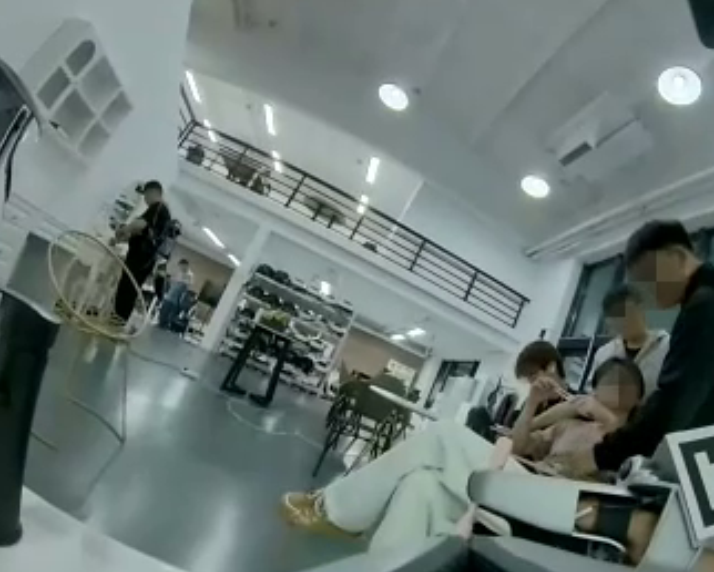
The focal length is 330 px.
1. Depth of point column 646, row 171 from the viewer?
388.8 cm
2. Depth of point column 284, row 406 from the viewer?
375.6 cm
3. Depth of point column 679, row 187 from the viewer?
320.6 cm
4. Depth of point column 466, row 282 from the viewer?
623.8 cm
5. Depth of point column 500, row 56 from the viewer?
440.8 cm
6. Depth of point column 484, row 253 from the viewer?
647.8 cm
